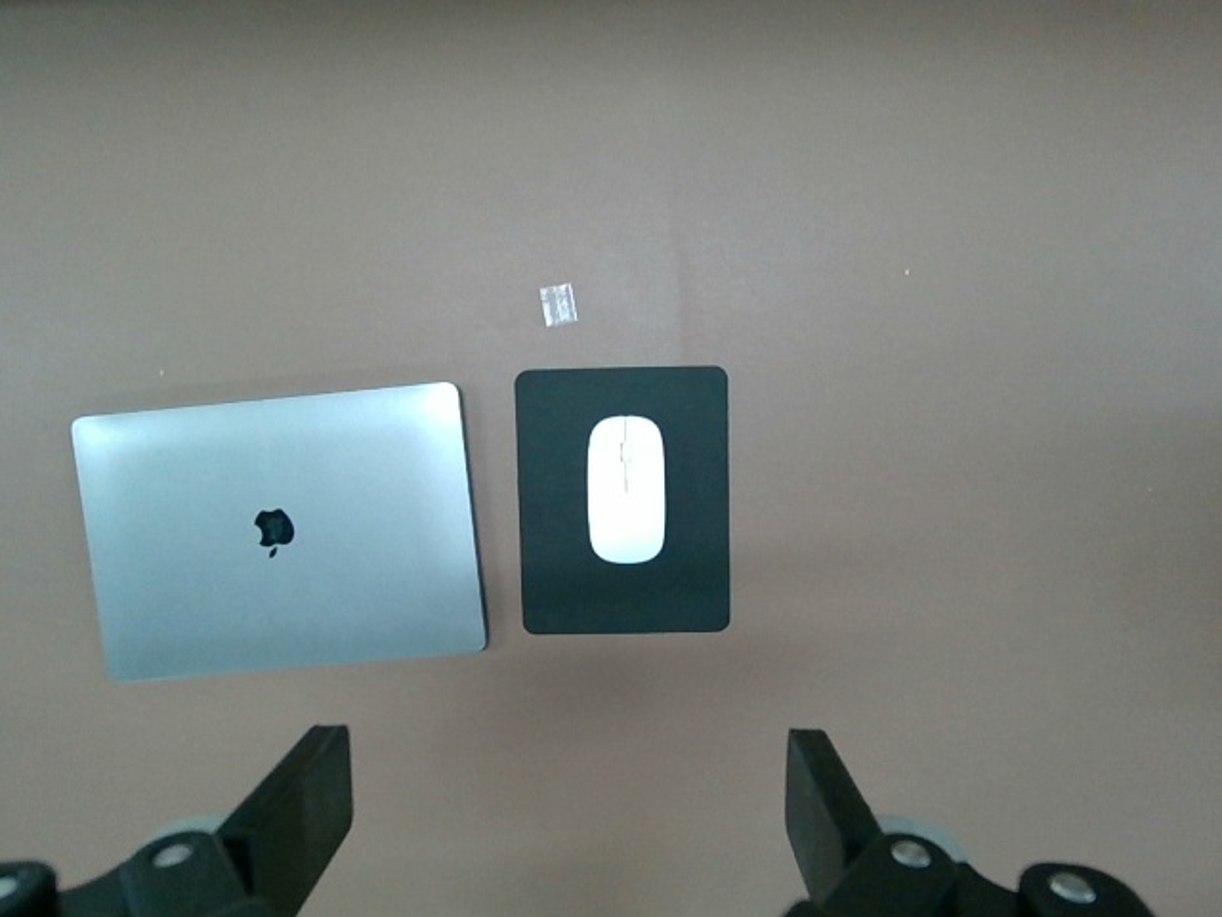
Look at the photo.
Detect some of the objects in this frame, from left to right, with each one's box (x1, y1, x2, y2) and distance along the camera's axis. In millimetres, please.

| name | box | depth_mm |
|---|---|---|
| silver laptop | [73, 382, 487, 680] | 566 |
| black mouse pad | [516, 367, 729, 634] | 576 |
| clear tape piece | [540, 283, 579, 327] | 557 |
| white computer mouse | [586, 415, 666, 564] | 566 |

